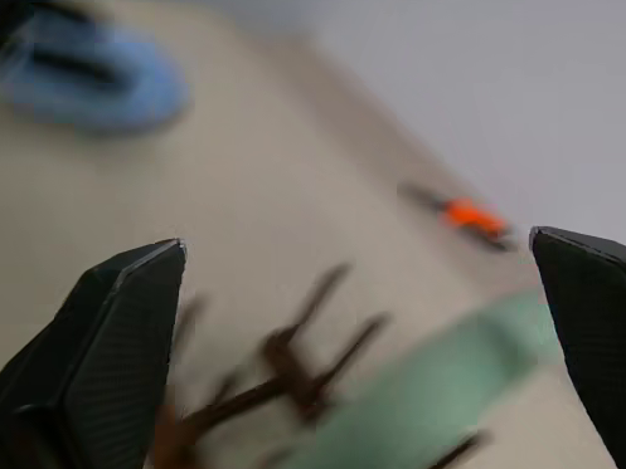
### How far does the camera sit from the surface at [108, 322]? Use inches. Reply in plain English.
The depth of the surface at [108, 322] is 2.7 inches.

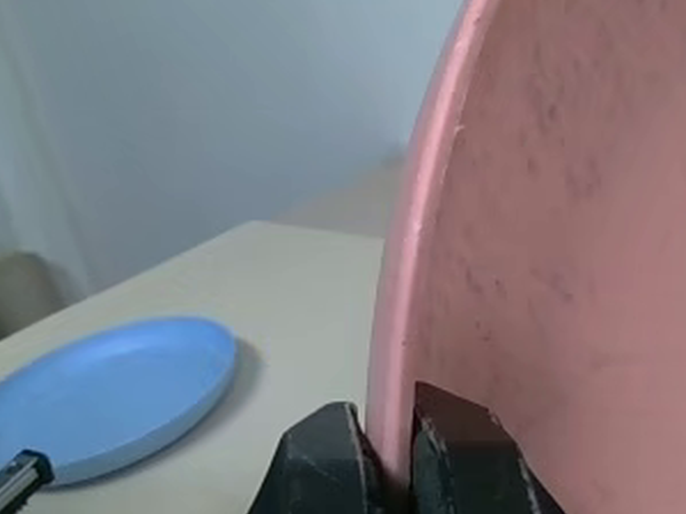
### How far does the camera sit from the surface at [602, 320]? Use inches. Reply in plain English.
The depth of the surface at [602, 320] is 4.6 inches.

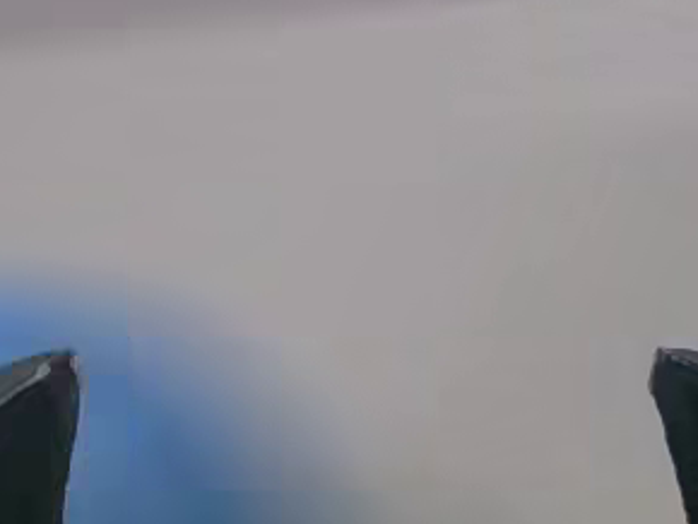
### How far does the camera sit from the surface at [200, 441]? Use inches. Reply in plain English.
The depth of the surface at [200, 441] is 7.6 inches.

